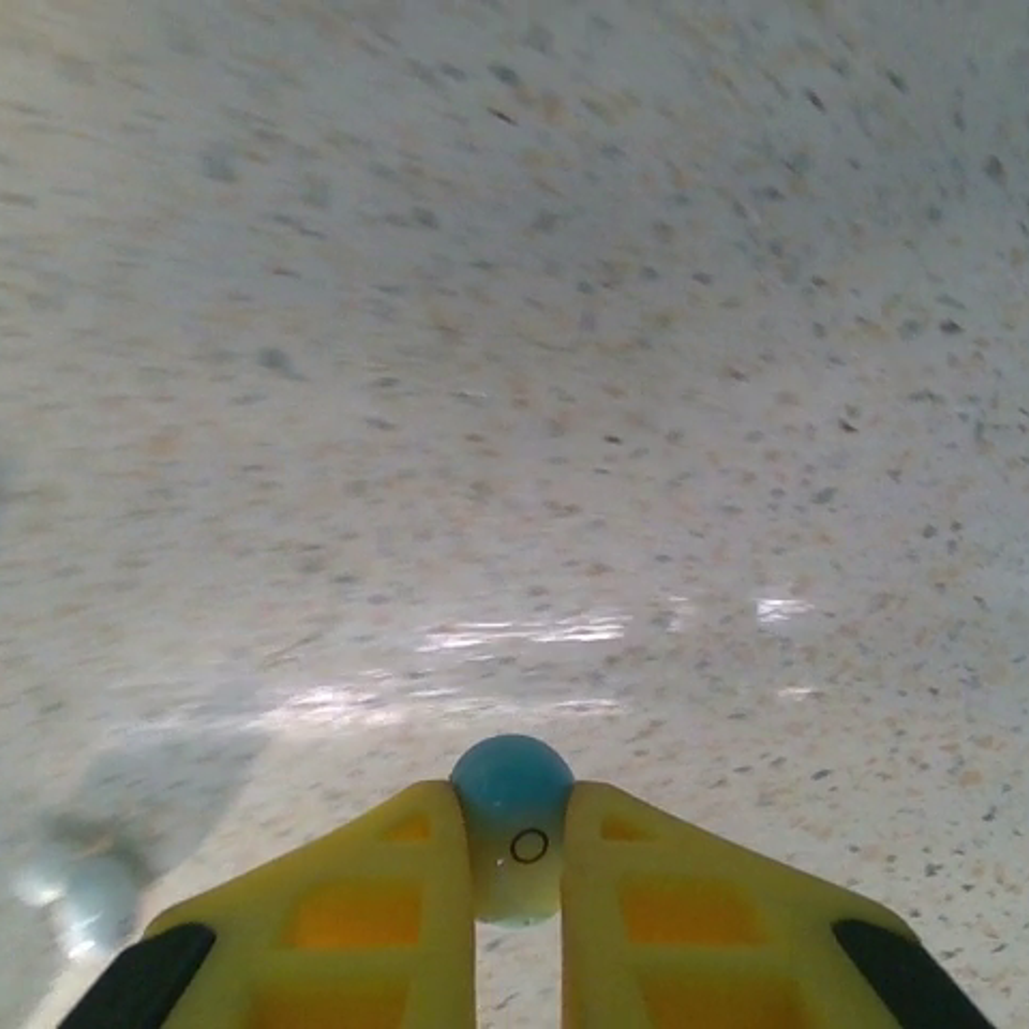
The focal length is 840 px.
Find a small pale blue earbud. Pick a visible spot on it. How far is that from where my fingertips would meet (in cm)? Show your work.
Where the fingertips would meet: at (519, 834), depth ≈ 9.3 cm
Small pale blue earbud: at (509, 804), depth ≈ 8.6 cm
Ahead = object depth − fingertip depth = 8.6 − 9.3 = -0.7 cm
Right of the fingertips ≈ -0.1 cm
Down from the fingertips ≈ -0.6 cm
Distance = √(ahead² + right² + down²) = √((-0.7)² + (-0.1)² + (-0.6)²) = 0.9 cm
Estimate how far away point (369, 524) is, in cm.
15.3
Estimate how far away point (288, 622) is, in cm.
16.0
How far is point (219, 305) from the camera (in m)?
0.14
